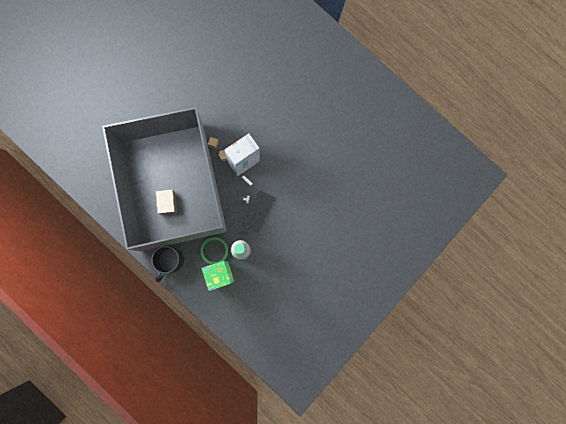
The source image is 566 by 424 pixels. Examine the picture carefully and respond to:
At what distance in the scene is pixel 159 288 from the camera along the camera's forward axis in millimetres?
2300

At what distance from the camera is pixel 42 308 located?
1161mm

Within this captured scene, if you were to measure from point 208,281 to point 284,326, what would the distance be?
0.34 metres

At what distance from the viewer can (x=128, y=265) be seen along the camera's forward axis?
7.565ft

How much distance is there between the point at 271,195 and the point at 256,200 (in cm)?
5.9

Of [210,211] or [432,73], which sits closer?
[210,211]

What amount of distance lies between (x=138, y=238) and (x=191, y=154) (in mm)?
349

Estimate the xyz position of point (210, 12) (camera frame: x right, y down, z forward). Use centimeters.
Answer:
(-27.4, -75.0, 157.2)

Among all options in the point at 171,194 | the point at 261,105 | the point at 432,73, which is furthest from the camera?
the point at 432,73

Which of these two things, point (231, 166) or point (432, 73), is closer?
point (231, 166)

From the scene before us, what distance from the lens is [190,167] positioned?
1.49 meters

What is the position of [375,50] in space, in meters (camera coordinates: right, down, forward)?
(0.565, -0.988, 2.557)

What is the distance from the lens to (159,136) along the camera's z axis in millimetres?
1497

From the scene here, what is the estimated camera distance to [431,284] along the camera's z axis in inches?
94.24

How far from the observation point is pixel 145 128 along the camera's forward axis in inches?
55.49

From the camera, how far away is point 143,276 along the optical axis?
2.30 metres

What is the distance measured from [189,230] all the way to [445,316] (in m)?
1.64

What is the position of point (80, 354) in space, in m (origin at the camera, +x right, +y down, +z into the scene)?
(-0.539, 0.381, 1.115)

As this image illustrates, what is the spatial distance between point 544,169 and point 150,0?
2.35 meters

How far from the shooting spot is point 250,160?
140.8 centimetres

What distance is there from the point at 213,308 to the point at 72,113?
33.70 inches

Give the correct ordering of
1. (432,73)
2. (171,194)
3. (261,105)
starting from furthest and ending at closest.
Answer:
(432,73) → (261,105) → (171,194)
